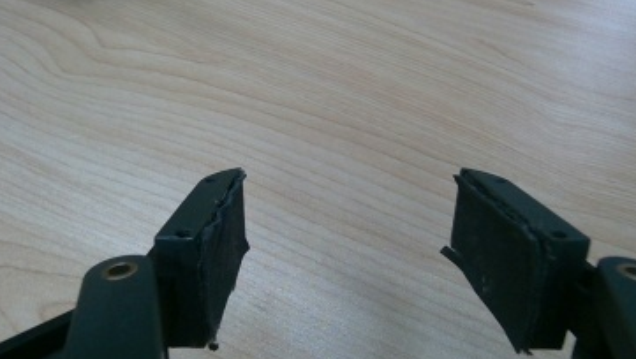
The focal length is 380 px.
Operator: Estimate the camera's range to the point at <508, 115>.
Robot: roughly 193mm
Operator: The point at <6, 118> — depth?
Robot: roughly 178mm
Operator: Which has the larger depth value, the point at <41, 219> or the point at <129, 293>?
Robot: the point at <41, 219>
Operator: depth of the point at <469, 145>
Robot: roughly 181mm
Operator: I need to know if the point at <555, 94> is closer than 90mm to the camera. Answer yes or no.
Robot: no
Operator: Determine the distance from the point at <6, 118> to the point at <41, 219>.
Robot: roughly 64mm
Operator: What is the depth value of the point at <266, 4>?
Robot: roughly 237mm
